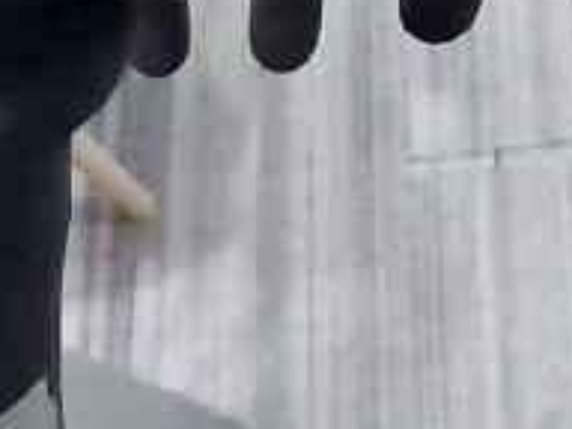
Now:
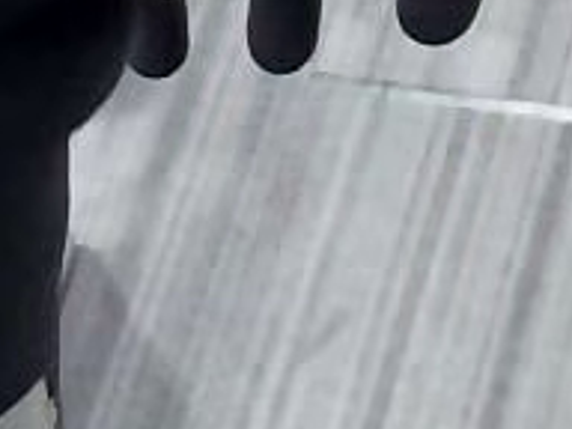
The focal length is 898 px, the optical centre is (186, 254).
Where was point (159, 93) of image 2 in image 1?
[241, 222]
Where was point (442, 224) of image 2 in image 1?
out of view
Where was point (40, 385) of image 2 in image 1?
on the gripper
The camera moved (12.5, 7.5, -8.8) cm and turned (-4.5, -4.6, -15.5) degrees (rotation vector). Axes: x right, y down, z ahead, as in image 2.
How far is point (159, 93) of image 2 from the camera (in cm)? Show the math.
In image 1: (241, 222)
Lens distortion: small
With the camera's turn undone = (241, 222) rotated by (4.5, 4.6, 15.5) degrees = (330, 177)
Disparity in x = 330 - 159 = 171 px
Pixels from centre = 330 - 186 = 144 px
Depth = (focal length * move right - pixels from centre * move ahead) / disparity = (898 * 12.5 - 144 * (-8.8)) / 171 = (11225 - (-1267.2)) / 171 = 12492.2 / 171 = 73.1 cm
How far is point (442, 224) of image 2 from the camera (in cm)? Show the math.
In image 1: out of view, so can't triangulate
Depth: about 61.1 cm
